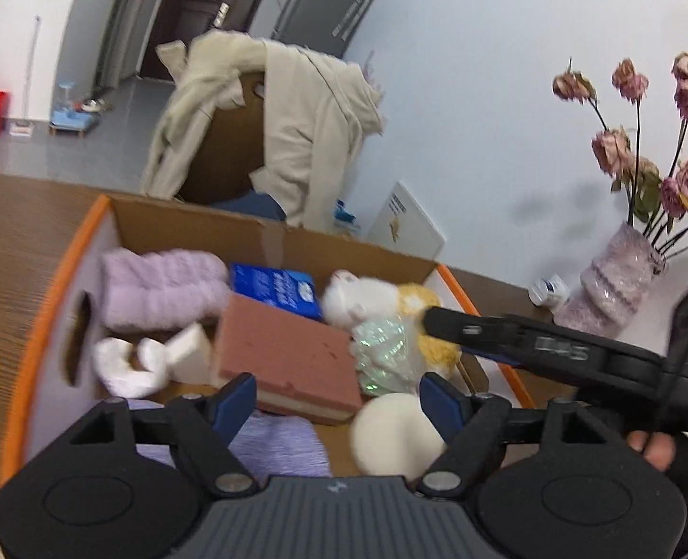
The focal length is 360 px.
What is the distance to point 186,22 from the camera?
3.02 m

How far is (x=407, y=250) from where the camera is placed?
1245 millimetres

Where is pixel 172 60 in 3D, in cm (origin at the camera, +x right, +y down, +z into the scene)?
(-41.9, -54.5, 68.0)

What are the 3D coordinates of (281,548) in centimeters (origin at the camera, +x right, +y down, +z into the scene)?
(-0.9, 4.0, 4.1)

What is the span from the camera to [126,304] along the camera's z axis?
0.667 feet

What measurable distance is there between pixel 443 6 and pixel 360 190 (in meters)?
1.02

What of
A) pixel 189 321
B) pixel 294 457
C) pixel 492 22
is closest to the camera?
pixel 294 457

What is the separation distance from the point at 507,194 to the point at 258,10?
391.9 centimetres

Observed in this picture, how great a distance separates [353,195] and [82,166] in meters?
1.58

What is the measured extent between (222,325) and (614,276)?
0.59 meters

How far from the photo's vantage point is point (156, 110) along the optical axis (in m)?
2.61

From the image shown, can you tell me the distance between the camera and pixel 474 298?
1.685 ft

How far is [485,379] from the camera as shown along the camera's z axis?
0.946 feet

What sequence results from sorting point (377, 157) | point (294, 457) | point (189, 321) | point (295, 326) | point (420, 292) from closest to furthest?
point (294, 457)
point (189, 321)
point (295, 326)
point (420, 292)
point (377, 157)

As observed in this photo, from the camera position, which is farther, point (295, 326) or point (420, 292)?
point (420, 292)

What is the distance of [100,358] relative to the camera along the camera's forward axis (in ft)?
0.58

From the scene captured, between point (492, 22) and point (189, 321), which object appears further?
point (492, 22)

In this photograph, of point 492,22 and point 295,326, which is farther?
point 492,22

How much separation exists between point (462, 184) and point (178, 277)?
3.288 feet

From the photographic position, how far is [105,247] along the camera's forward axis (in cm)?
21.5

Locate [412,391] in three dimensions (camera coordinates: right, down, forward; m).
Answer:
(0.051, 0.083, 0.253)

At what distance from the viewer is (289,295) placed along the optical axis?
29.4cm

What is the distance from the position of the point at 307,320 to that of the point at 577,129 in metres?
0.83
